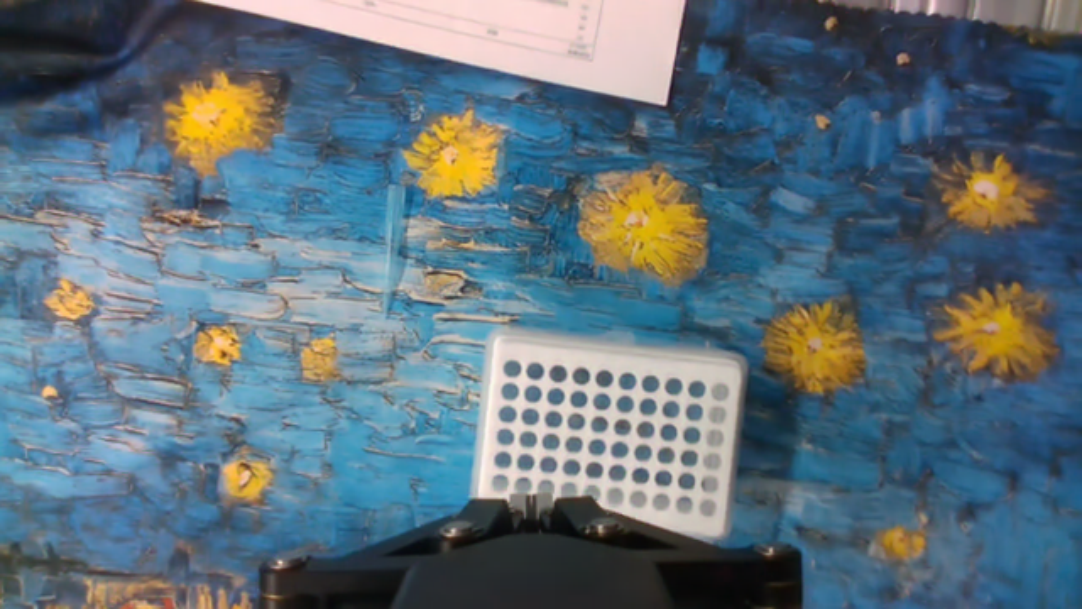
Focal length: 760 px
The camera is 15.6 inches above the table.
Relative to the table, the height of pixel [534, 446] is 2.1 inches.
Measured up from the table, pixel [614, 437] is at 2.1 inches.
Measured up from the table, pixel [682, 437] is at 2.1 inches.
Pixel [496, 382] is 2.1 inches above the table.
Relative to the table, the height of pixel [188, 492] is 0.0 inches.
